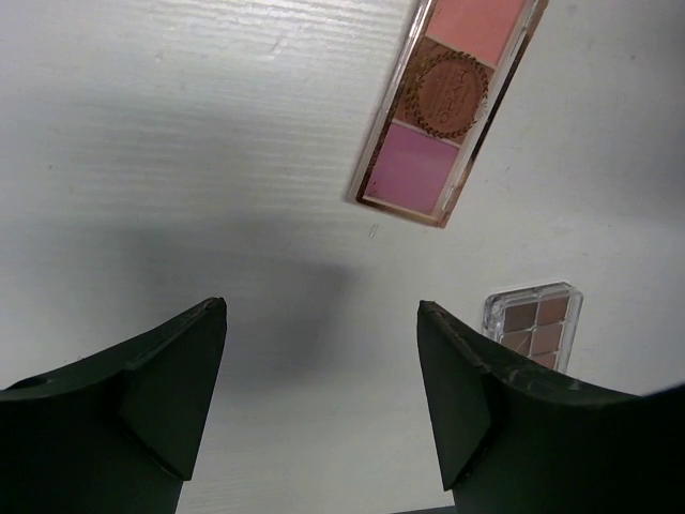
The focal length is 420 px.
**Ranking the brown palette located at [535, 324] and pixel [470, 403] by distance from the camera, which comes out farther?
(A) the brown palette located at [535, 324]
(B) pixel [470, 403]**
(A)

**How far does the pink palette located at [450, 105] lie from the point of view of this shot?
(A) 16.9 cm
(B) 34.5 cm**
(A)

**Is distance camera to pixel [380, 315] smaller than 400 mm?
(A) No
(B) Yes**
(B)

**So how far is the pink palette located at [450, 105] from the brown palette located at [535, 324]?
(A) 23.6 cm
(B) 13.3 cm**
(B)

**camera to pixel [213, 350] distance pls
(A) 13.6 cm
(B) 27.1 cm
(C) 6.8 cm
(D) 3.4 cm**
(A)

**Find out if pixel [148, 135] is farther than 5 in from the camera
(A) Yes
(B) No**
(A)

